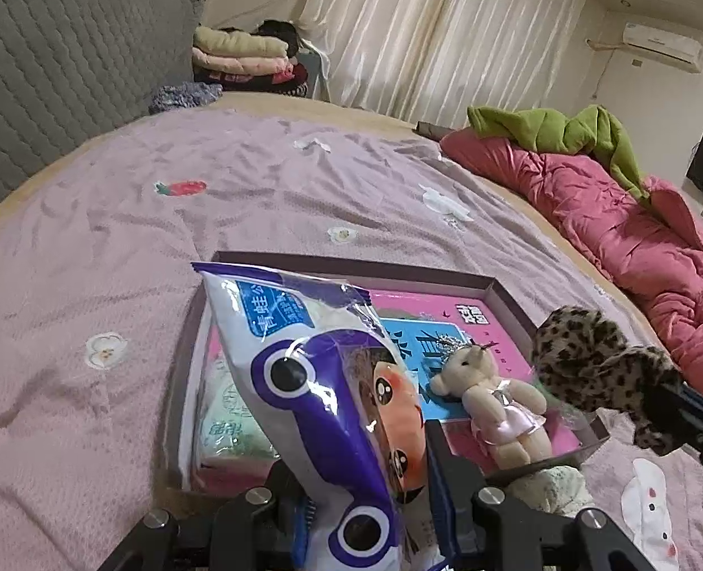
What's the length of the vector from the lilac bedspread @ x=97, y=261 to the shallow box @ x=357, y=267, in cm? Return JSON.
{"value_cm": 26.2}
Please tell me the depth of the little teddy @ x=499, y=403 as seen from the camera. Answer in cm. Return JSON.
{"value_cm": 20.4}
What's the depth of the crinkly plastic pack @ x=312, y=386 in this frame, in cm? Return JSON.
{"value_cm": 7.3}
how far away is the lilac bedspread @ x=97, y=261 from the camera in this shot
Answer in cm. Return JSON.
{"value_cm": 27.1}
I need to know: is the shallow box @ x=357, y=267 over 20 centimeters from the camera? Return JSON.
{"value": true}
